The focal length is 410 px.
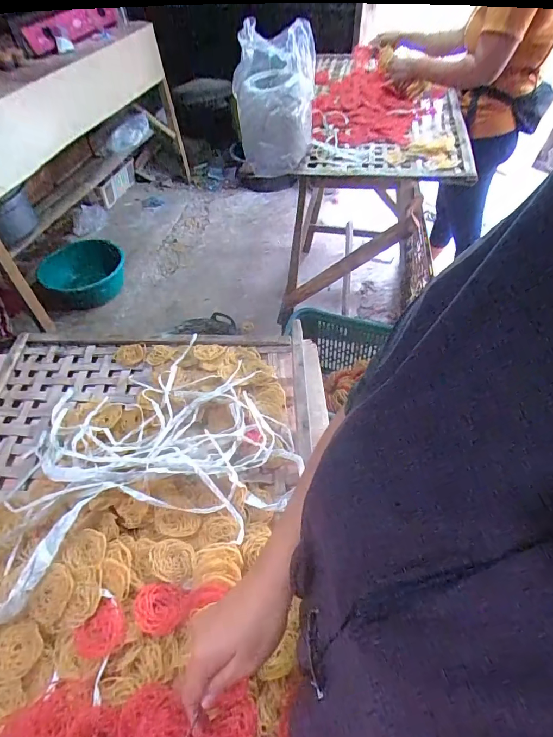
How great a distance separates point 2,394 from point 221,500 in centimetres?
49.4

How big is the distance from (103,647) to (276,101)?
98.4cm

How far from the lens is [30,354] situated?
83.1 centimetres

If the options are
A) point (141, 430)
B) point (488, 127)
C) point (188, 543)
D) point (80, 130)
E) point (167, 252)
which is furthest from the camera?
point (167, 252)

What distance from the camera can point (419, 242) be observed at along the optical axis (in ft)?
4.018

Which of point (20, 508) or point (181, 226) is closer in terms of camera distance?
point (20, 508)

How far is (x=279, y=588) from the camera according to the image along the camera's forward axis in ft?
1.210

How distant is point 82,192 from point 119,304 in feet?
2.247

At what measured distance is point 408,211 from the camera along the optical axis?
1.121 meters

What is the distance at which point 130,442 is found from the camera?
0.655 m

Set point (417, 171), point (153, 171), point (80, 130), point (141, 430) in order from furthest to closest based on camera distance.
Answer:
point (153, 171)
point (80, 130)
point (417, 171)
point (141, 430)

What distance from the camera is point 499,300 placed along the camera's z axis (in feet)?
0.832

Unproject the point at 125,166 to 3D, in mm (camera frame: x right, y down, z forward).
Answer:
(-808, -1080, 2173)

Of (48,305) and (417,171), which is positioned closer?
(417,171)

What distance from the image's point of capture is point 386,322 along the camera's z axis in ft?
5.999

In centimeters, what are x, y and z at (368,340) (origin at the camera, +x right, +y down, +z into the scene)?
(32.1, -9.8, 142.7)

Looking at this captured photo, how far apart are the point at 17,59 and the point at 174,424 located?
5.060 ft

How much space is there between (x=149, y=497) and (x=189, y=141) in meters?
2.332

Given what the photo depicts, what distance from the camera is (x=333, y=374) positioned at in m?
1.450

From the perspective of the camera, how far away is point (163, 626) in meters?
0.503

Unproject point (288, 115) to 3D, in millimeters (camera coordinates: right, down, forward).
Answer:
(26, -545, 877)

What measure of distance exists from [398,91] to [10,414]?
130.5 cm

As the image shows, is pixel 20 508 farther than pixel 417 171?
No
